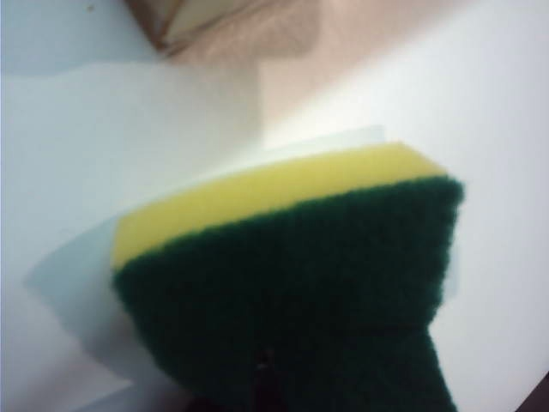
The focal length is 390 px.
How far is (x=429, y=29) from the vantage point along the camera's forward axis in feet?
0.353

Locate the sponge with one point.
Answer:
(292, 257)

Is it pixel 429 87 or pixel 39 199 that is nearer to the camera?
pixel 39 199

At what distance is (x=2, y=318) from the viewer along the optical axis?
79 mm

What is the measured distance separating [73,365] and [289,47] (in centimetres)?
8.7

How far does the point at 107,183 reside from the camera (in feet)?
0.272

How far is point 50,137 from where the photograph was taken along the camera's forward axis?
78 millimetres

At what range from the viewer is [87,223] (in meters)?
0.083

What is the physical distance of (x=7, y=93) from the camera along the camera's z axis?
0.074 m

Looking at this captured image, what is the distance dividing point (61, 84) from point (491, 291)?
13.8 cm

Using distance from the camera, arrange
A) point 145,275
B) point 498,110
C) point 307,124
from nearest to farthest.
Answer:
point 145,275
point 307,124
point 498,110

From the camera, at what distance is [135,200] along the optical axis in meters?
0.085

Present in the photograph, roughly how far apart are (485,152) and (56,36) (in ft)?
0.387

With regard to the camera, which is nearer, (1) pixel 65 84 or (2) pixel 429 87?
(1) pixel 65 84

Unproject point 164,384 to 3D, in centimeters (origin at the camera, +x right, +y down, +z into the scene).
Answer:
(-2.8, 4.3, 9.4)

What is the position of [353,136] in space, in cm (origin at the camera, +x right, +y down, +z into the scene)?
(1.9, -1.9, 10.4)

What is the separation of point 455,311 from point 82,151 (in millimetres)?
118

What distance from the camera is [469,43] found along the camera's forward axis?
4.48 inches
